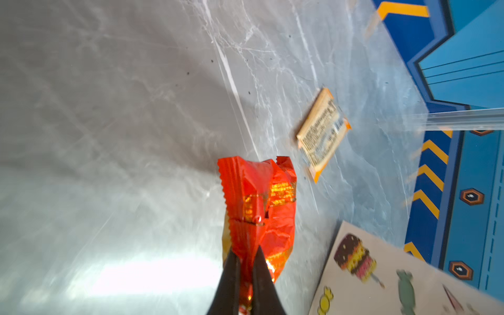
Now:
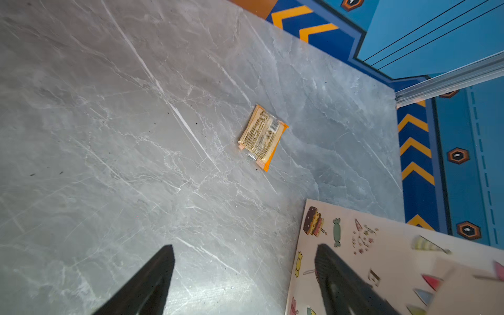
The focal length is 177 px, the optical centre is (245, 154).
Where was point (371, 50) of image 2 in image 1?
[438, 60]
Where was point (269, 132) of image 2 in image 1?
[332, 132]
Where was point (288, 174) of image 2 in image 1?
[332, 189]
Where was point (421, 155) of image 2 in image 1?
[432, 186]
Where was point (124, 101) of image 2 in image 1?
[139, 9]
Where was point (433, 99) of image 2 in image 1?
[462, 132]
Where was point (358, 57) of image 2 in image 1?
[421, 62]
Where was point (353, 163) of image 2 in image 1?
[385, 185]
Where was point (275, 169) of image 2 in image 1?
[323, 181]
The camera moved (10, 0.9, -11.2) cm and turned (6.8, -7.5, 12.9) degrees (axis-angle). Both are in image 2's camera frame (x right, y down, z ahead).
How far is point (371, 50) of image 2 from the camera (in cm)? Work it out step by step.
In image 1: (438, 60)
Lens distortion: small, but non-square pixels can throw off triangulation
Estimated depth ≈ 48.4 cm
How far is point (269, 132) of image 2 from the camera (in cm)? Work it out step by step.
In image 1: (332, 132)
Lens distortion: small
With the camera's turn undone = (332, 132) rotated by (-6.8, 7.5, -12.9) degrees = (356, 129)
Parallax in x = 356 − 269 = 87 px
Pixels from centre = 356 − 245 = 111 px
Depth = (focal length × move right − pixels from centre × move ahead) / parallax = (177 × 10 − 111 × (-11.2)) / 87 = (1770 − (-1243.2)) / 87 = 3013.2 / 87 = 34.6 cm
